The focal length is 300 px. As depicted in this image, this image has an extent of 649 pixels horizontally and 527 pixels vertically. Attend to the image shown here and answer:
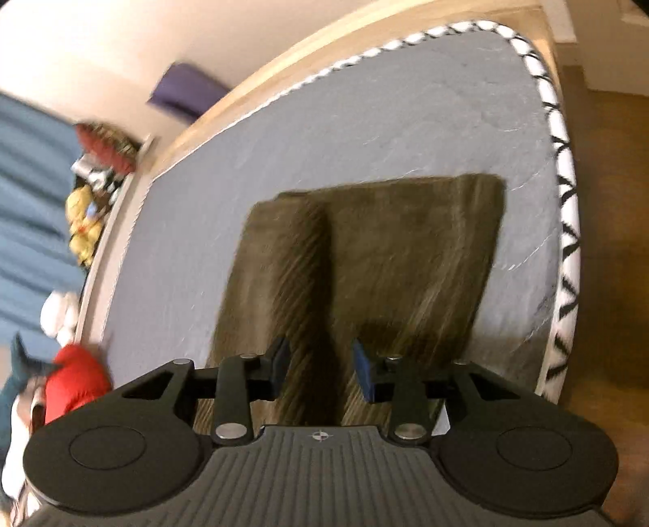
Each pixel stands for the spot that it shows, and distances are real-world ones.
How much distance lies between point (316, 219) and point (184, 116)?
1.02 metres

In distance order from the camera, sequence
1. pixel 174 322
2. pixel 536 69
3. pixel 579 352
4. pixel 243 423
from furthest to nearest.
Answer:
1. pixel 174 322
2. pixel 536 69
3. pixel 579 352
4. pixel 243 423

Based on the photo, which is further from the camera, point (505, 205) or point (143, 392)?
point (505, 205)

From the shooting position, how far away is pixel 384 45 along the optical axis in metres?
0.29

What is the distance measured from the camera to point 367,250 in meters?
0.22

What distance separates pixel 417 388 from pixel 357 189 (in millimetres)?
204

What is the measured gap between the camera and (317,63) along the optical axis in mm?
369

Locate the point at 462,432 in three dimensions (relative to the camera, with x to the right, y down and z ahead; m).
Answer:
(0.030, 0.034, 0.054)

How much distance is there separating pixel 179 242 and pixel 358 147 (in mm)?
461

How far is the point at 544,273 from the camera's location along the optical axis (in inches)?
5.47

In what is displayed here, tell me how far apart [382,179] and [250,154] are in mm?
307

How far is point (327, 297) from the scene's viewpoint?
220 mm

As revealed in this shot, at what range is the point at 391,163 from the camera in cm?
24.6

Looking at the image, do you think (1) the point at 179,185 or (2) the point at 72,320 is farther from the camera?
(2) the point at 72,320

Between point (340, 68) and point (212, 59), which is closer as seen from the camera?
point (340, 68)

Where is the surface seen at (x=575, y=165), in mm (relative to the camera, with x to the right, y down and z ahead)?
(155, -66, 131)

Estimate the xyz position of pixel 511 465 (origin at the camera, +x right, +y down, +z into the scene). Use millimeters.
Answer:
(36, 37, 41)

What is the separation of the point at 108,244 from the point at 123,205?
187 millimetres

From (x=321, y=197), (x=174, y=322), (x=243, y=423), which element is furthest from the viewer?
(x=174, y=322)

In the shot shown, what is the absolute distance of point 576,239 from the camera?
12.7cm

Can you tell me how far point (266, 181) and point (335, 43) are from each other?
22.0 cm

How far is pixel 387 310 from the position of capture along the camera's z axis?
0.19m

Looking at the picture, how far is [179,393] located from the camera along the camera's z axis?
2.72 inches
